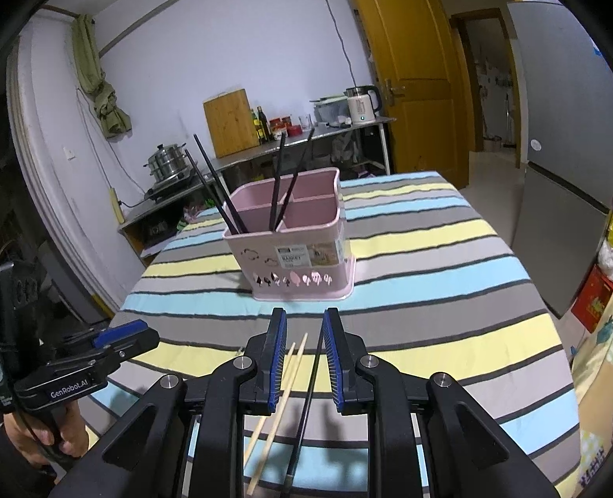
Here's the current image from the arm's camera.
**So which is further, pixel [411, 102] or pixel [211, 241]?**
Pixel [411, 102]

**Could you work out the distance between pixel [430, 312] and pixel [411, 102]?**
64.6 inches

**what is distance of pixel [472, 317] to the camera**
8.5 inches

**What's the camera's distance to pixel [344, 136]?**
61.0 inches

**Find the difference in distance from the camera, pixel [305, 185] versus pixel [430, 312].**
3.0 inches

**100 inches — is pixel [457, 114] closer than that to the camera?**
Yes

